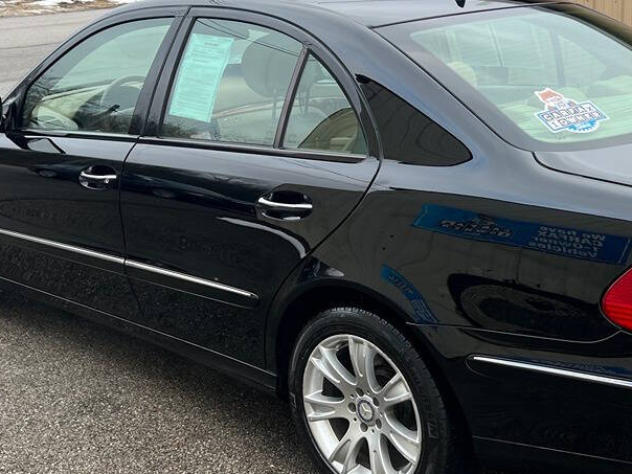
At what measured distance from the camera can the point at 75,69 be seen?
13.6 ft

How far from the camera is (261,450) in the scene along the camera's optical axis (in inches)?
138

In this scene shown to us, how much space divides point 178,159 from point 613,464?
182cm

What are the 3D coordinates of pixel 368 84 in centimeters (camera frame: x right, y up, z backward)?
(16, 46, -294)

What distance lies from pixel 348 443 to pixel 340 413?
10cm

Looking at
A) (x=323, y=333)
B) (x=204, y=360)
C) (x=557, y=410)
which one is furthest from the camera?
(x=204, y=360)

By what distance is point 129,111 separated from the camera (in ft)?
12.4

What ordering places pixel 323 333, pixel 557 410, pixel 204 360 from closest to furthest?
pixel 557 410
pixel 323 333
pixel 204 360

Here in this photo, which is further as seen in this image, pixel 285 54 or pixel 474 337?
pixel 285 54

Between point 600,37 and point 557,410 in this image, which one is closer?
point 557,410

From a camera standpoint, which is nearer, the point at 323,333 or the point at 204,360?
the point at 323,333

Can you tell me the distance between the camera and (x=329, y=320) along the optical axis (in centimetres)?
295

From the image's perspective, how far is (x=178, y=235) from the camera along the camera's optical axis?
11.3ft

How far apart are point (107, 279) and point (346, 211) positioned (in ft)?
4.48

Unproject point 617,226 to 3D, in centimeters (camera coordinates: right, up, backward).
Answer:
(73, 3, -229)

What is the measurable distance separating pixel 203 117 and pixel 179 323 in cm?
75

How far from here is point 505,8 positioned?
343 cm

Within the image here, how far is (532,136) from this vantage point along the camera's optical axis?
8.77 feet

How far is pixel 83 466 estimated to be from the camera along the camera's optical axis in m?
3.50

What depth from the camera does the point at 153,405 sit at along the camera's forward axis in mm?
3921

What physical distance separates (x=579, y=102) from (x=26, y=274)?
101 inches

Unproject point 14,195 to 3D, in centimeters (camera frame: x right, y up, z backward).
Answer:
(-125, 17, -425)

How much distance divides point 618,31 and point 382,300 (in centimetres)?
154
